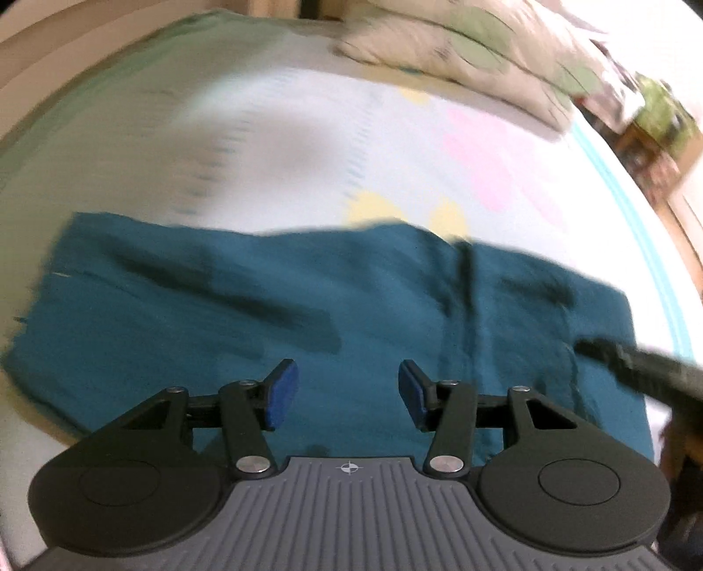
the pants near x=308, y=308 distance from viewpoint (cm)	22
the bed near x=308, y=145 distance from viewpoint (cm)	33
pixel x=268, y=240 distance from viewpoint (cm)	24
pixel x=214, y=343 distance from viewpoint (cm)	20
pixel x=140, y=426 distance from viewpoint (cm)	7
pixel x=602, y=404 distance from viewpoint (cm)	24
